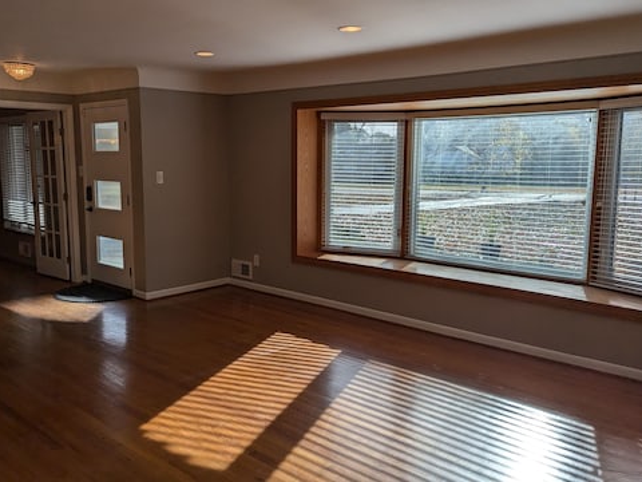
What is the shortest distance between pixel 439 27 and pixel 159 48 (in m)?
2.06

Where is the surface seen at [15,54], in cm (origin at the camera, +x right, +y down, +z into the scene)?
(-241, -147, 456)

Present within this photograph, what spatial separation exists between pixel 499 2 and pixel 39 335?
4011mm

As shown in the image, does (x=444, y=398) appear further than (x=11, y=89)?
No

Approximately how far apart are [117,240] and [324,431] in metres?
3.77

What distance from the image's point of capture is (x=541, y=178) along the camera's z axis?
4.82 meters

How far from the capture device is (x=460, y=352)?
4.35 m

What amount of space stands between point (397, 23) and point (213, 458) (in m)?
2.67

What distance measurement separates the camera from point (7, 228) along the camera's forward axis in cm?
777

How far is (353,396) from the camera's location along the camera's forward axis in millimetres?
3515

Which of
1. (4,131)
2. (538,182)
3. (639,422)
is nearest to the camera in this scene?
(639,422)

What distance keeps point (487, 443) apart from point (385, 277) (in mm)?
2280

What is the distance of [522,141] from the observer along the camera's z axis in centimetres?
490

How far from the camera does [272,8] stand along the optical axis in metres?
3.19

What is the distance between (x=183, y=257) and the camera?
19.6 feet

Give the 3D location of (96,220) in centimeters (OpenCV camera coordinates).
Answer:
(-240, -22, 621)

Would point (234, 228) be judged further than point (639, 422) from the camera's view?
Yes

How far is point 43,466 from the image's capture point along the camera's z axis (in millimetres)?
2653

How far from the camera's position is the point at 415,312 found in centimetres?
495

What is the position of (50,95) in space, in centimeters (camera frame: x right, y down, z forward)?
(-278, -149, 594)

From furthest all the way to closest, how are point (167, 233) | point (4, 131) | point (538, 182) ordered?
point (4, 131) > point (167, 233) > point (538, 182)

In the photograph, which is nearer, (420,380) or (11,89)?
(420,380)

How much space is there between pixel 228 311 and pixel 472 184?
2471 millimetres
